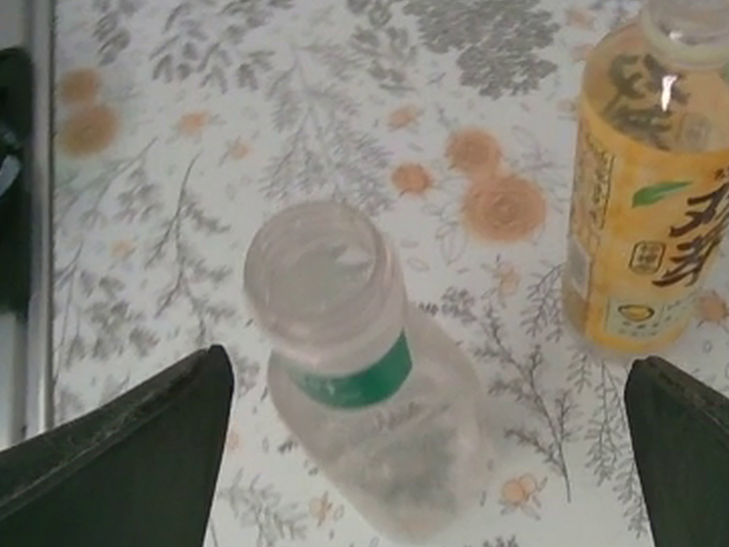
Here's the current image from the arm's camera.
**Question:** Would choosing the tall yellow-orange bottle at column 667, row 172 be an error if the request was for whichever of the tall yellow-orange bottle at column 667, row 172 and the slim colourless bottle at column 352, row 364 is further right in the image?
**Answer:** no

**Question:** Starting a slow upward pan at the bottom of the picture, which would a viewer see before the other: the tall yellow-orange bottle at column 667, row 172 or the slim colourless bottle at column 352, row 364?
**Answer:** the slim colourless bottle

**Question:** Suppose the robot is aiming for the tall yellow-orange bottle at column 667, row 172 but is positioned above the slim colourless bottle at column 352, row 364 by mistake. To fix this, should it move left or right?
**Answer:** right

